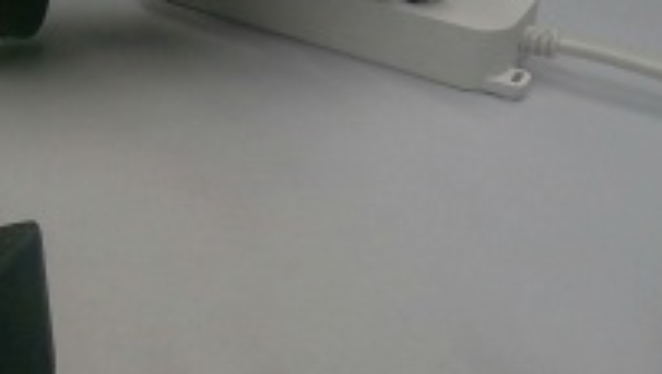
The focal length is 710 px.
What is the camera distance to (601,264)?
0.248 m

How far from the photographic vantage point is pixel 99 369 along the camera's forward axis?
0.648 ft

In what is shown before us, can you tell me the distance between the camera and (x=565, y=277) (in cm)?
24.1

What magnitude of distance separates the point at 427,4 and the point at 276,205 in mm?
130

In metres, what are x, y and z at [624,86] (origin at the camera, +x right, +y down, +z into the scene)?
(0.137, -0.047, 0.344)

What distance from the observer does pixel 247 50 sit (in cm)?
35.0

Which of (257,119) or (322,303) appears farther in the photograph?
(257,119)

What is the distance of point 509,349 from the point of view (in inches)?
8.48

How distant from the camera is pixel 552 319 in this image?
226mm

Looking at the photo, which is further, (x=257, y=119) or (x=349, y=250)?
(x=257, y=119)

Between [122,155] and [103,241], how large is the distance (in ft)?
0.164

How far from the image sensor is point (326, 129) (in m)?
0.300

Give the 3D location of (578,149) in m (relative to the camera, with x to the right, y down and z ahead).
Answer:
(0.101, -0.015, 0.301)

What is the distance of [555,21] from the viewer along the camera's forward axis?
15.63 inches

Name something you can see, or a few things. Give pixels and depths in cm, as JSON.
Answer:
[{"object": "strip", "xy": [411, 24], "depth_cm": 32.6}]

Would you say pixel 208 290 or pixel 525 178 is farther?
pixel 525 178

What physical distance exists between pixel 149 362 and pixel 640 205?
18.9 cm

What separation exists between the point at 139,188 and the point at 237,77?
0.294ft
